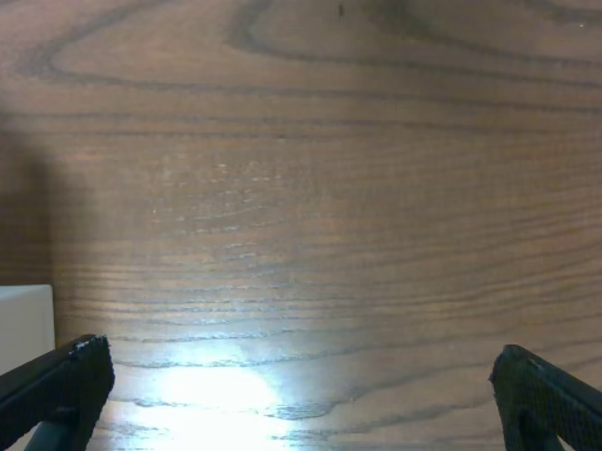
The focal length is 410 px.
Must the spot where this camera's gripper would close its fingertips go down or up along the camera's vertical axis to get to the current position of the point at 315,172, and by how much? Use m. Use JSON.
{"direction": "up", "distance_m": 0.067}

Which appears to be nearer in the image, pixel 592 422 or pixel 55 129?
pixel 592 422

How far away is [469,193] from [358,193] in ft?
0.221

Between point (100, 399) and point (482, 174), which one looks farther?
point (482, 174)

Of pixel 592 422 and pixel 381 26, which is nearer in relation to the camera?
pixel 592 422

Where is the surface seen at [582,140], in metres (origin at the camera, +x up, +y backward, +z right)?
(0.051, -0.242, 0.168)

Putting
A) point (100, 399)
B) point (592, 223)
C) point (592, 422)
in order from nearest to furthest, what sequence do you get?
point (592, 422) → point (100, 399) → point (592, 223)

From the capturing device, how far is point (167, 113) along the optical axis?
0.844 feet

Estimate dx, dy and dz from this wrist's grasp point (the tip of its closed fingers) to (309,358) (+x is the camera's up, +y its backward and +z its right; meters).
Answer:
(-0.049, -0.161, 0.006)

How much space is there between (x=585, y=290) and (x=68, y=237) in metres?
0.325

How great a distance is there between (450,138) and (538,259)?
3.57 inches

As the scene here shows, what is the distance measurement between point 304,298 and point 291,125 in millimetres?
108

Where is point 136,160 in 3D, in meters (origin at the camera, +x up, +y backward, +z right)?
(0.041, -0.259, -0.106)

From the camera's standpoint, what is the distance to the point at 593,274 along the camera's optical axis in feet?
0.798

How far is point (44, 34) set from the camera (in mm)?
261

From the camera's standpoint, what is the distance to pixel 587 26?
23.9 centimetres

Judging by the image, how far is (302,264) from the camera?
25.5 cm

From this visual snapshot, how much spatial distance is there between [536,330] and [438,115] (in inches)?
5.64

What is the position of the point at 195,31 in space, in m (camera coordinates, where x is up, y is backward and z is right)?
(0.122, -0.254, -0.067)

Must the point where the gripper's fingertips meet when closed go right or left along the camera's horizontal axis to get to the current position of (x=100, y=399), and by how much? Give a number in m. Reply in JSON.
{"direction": "left", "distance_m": 0.045}

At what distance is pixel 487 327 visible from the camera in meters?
0.248

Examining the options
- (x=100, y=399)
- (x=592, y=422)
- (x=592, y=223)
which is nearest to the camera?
(x=592, y=422)

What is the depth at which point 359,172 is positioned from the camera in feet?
0.822

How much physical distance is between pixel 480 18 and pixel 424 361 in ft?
0.695

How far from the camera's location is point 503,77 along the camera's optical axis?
0.799 feet

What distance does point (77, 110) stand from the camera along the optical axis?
0.261 meters

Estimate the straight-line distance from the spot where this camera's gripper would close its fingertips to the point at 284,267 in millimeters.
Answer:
161
